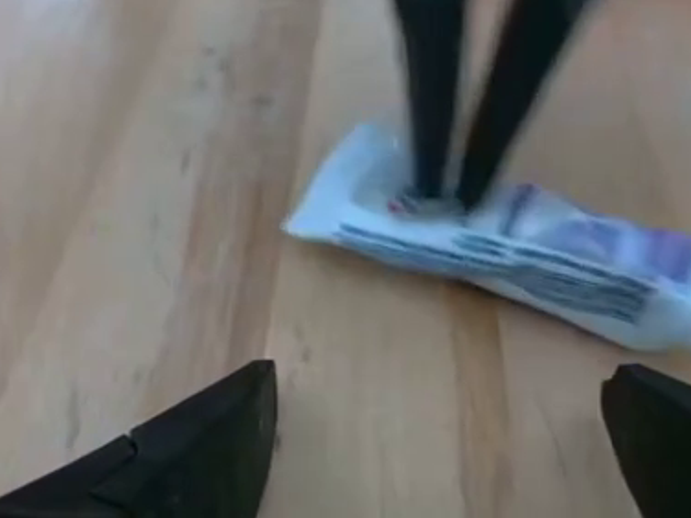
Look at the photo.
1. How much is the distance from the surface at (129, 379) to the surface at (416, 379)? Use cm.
5.1 cm
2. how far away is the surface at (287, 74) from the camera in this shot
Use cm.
16.5 cm
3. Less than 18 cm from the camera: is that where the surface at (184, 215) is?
yes
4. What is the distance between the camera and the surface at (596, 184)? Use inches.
5.5 in
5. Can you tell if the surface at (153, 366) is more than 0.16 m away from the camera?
no
